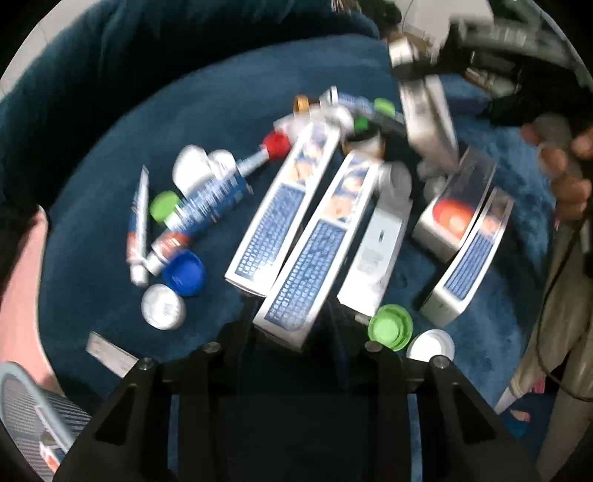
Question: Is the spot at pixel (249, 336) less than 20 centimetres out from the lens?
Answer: yes

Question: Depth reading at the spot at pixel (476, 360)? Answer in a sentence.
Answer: It's 12.2 centimetres away.

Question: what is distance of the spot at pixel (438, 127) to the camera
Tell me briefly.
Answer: 11.9 centimetres, roughly.

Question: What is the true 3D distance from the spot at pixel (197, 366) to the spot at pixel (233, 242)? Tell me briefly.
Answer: Close to 11.1 centimetres.

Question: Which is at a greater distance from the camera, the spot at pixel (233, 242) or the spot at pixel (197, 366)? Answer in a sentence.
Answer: The spot at pixel (233, 242) lies farther out.

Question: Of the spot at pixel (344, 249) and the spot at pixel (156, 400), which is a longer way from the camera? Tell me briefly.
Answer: The spot at pixel (344, 249), by depth.

